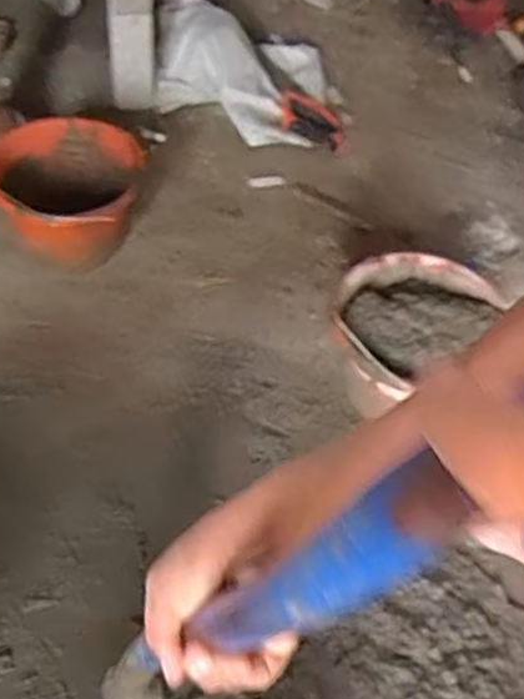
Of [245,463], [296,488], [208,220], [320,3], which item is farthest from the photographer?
[320,3]

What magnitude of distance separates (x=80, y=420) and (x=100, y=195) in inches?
16.93

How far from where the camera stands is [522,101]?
62.73 inches

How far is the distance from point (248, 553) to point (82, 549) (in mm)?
602

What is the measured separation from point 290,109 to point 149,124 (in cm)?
26.7

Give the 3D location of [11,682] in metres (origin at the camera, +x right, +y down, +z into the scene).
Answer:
(-0.270, 0.358, 0.884)

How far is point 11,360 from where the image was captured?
1.161m

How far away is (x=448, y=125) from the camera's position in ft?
5.139

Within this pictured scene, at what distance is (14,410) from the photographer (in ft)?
3.648

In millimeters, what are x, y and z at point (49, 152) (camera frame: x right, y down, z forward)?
(-332, -307, 1271)

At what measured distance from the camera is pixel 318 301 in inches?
50.12

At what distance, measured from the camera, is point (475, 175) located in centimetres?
146.5

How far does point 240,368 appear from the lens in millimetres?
1180

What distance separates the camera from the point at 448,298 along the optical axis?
109.7 cm

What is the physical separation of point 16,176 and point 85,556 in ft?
2.005

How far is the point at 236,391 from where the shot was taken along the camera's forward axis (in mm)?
1162

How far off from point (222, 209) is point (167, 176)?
0.364 ft

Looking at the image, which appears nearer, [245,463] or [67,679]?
[67,679]

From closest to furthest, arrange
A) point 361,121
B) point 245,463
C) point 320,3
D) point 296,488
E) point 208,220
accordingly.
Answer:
point 296,488, point 245,463, point 208,220, point 361,121, point 320,3

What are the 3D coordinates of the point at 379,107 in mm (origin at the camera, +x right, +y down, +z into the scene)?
(226, -465, 1598)

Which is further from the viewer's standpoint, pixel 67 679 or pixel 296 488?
pixel 67 679

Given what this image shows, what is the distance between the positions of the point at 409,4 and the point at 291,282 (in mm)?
836

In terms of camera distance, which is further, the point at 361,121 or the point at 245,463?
the point at 361,121
